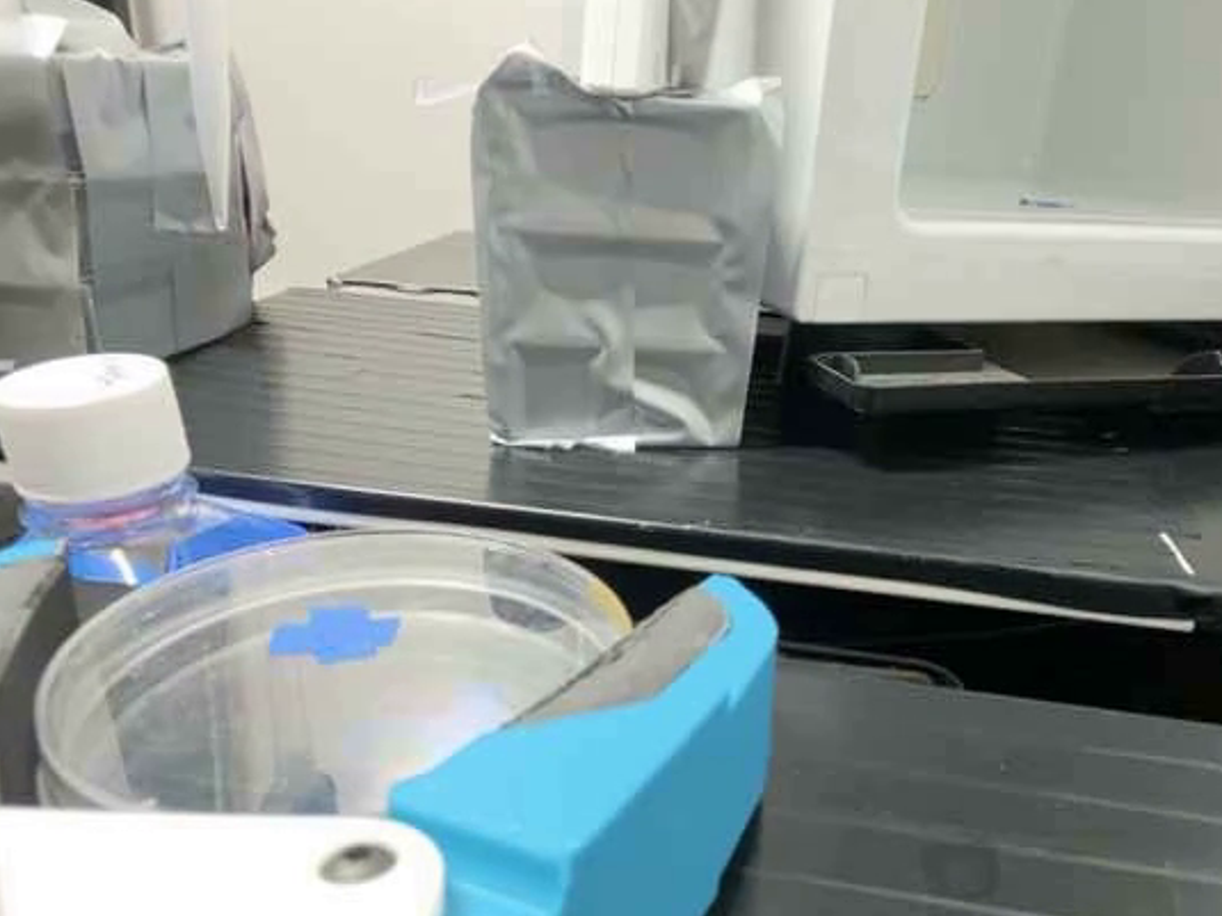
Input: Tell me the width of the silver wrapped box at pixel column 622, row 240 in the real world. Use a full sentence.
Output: Width-wise, the silver wrapped box at pixel column 622, row 240 comes in at 94 millimetres.
